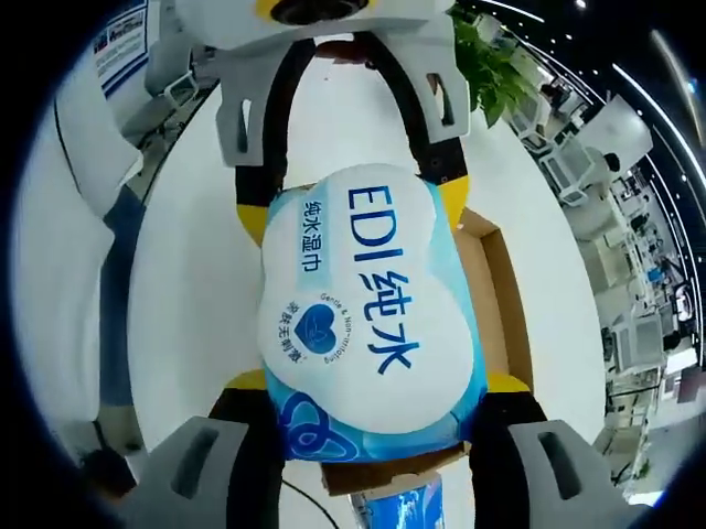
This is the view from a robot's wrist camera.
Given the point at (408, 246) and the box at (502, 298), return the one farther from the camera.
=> The box at (502, 298)
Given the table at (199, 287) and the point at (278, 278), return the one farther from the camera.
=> The table at (199, 287)
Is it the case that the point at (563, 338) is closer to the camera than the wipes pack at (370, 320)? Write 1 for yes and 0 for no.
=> 0
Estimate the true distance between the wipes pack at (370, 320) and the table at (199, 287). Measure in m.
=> About 0.291 meters
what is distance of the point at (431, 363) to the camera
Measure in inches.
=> About 2.8 inches
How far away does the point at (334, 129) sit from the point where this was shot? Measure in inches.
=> About 17.1 inches
